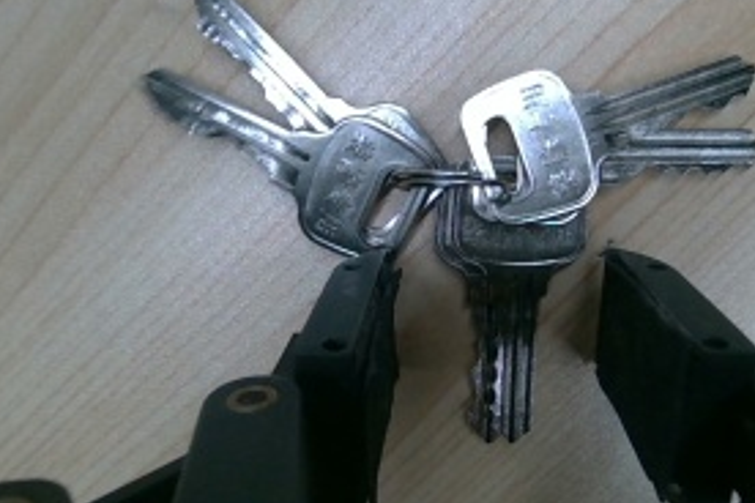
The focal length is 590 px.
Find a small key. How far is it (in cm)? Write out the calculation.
Position in the image: (507, 258)
Edge pixels: (472, 424), (511, 225)
Size in pixels = sqrt((511 - 472)^2 + (424 - 225)^2) = 203 px
Actual size: about 3.8 cm
Distance from the camera = focal length * actual size / size in pixels = 590 * 3.8 / 203 = 11.0 cm
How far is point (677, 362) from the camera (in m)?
0.069
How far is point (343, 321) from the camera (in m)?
0.074
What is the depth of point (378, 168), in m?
0.102
